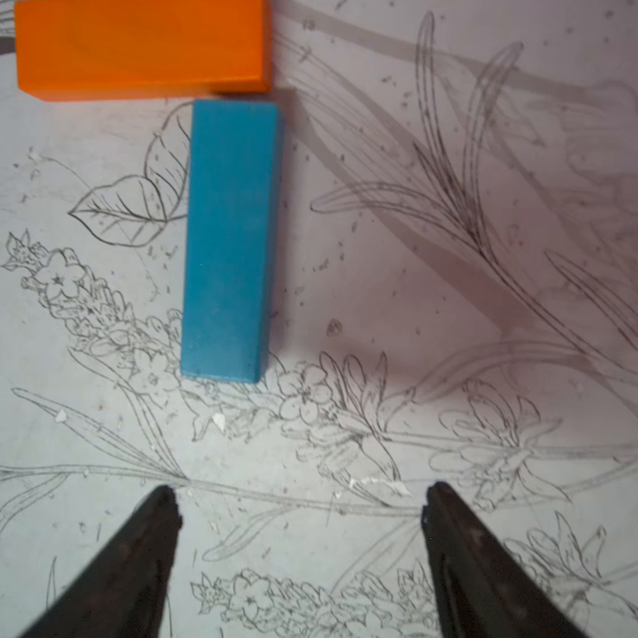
Prompt: If the robot collected items in top-down order as shown in the photo, which of the orange bar seen at (171, 41) or the blue bar seen at (236, 156) would be collected later?
Response: the blue bar

Prompt: Suppose you tipped the photo onto its side so its top edge faced right. Which of the blue bar seen at (236, 156) or the orange bar seen at (171, 41) would sit nearer the right edge?
Response: the orange bar

